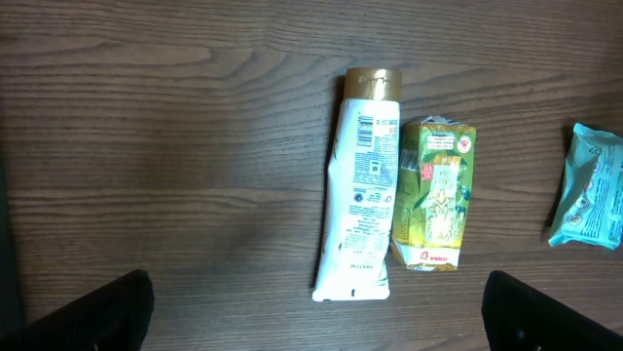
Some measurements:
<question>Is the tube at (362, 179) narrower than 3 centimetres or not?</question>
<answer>No</answer>
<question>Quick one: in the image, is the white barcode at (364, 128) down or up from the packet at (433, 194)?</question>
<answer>up</answer>
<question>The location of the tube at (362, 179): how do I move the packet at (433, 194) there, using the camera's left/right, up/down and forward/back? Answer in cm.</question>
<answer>5.7 to the left / 1.2 up / 0.9 forward</answer>
